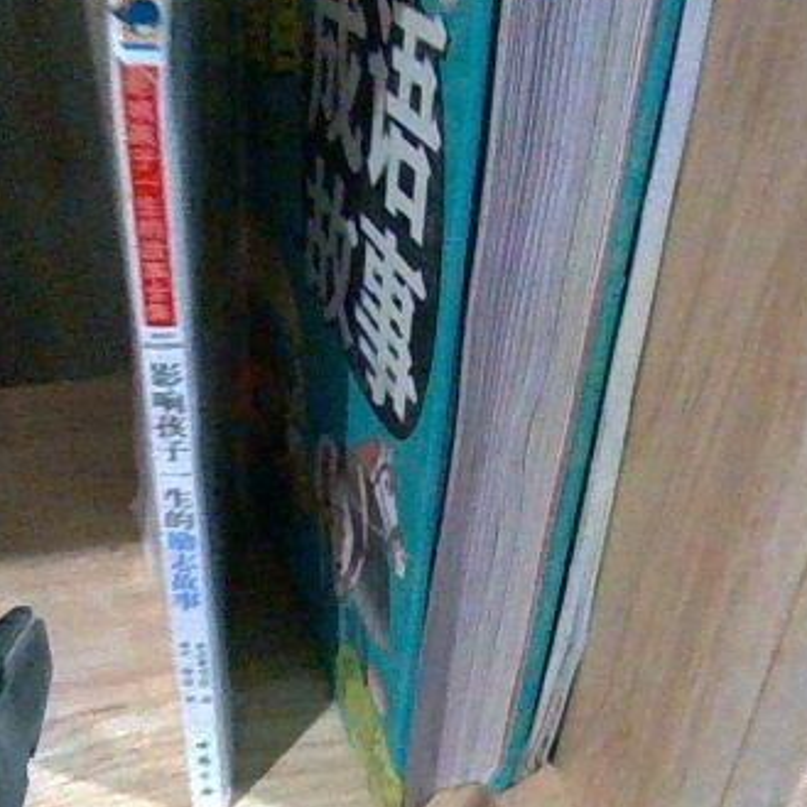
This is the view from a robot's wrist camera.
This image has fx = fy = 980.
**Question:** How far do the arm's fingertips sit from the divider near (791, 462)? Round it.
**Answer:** Around 10cm.

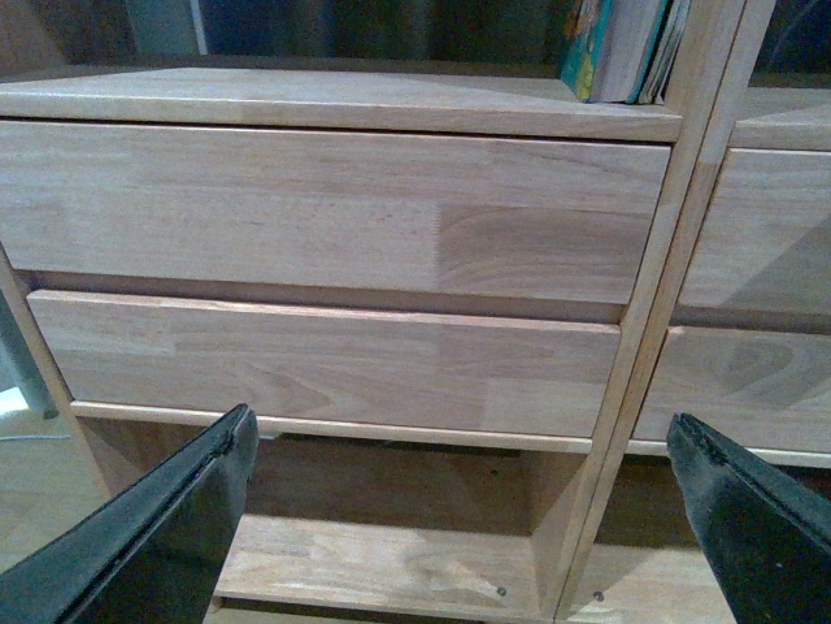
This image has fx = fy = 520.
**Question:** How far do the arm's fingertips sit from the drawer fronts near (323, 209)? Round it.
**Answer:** Around 33cm.

